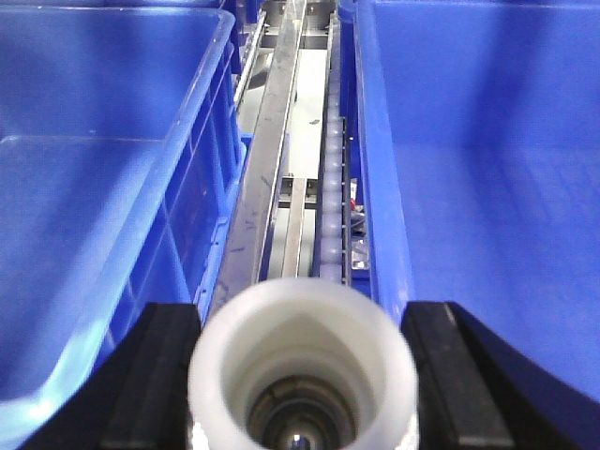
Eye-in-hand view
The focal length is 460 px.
From this vantage point, how far off is the steel rail at 267,169 in inches? Roughly is fine.
Answer:
20 in
Ranking the spot at pixel 374,120 and the spot at pixel 520,308 by distance from the camera, which comes out farther?
Answer:
the spot at pixel 520,308
Give the depth of the spot at pixel 298,377 relative to the camera. [inches] Roughly is fine.
Answer:
4 in
depth from camera for the spot at pixel 490,303
[inches] Roughly is fine.
Answer:
16 in
